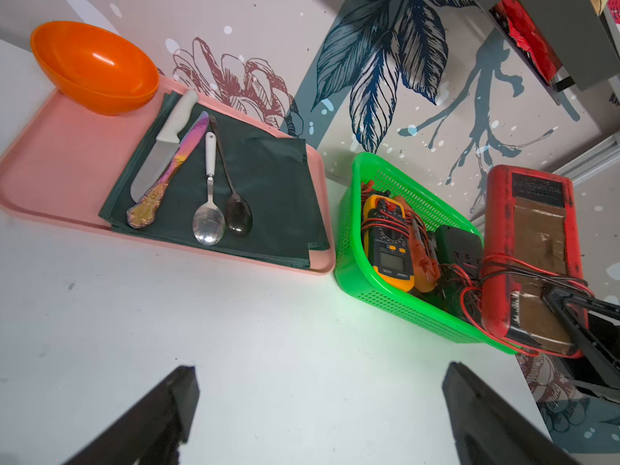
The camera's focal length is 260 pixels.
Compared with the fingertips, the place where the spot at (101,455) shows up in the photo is lower.
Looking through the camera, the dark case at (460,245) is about 46.1 cm away.
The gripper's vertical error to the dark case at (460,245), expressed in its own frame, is 14.6 cm down.
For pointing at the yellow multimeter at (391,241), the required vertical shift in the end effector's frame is down.
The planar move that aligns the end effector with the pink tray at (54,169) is 27.5 cm to the left and 1.7 cm up.
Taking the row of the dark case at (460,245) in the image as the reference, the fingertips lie below it.
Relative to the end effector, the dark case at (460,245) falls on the right.
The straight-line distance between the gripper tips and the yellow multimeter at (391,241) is 30.6 cm.
